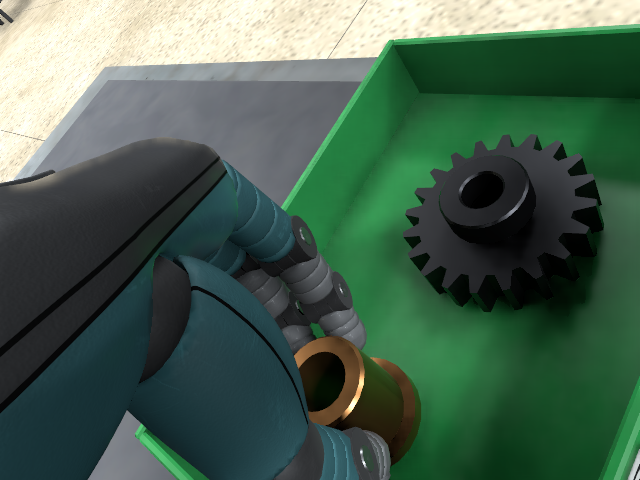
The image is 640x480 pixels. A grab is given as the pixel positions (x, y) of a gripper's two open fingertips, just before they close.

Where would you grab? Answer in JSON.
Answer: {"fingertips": [[400, 271], [610, 161]]}

